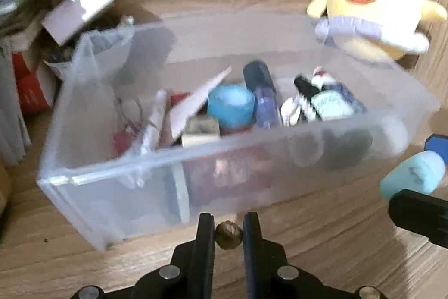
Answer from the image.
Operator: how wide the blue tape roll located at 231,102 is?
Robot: 0.038 metres
